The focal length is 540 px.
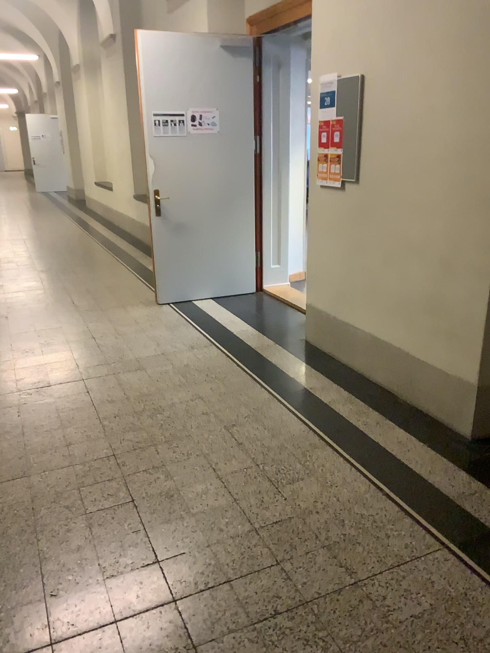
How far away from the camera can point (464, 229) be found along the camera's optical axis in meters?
2.61

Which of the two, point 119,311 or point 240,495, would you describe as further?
point 119,311

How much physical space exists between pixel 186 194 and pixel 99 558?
3.59 metres

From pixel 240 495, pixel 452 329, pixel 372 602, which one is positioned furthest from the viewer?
pixel 452 329

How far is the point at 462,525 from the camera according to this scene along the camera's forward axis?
216 cm

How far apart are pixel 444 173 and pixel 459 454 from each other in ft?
4.52

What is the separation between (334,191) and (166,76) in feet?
6.78

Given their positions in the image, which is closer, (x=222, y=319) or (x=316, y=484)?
(x=316, y=484)

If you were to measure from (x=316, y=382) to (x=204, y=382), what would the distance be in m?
0.72

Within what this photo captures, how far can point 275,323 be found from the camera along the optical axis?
458 centimetres

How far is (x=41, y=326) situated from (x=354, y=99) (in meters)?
3.02

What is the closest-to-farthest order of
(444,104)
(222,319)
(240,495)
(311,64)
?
(240,495)
(444,104)
(311,64)
(222,319)

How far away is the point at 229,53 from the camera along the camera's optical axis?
4.80m

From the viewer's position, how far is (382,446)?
107 inches

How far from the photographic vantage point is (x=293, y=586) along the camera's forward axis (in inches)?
74.0

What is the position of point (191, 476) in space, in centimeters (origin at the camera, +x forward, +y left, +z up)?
(251, 24, -73)

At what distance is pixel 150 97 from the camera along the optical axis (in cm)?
470

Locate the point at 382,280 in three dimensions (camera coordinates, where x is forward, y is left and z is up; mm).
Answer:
(3256, -835, 233)

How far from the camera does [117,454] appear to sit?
2705 mm

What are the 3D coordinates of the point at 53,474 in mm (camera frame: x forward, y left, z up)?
(2547, 896, -730)

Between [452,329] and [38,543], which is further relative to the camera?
[452,329]

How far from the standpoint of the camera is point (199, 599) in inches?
72.4

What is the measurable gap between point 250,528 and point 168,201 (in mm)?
3422
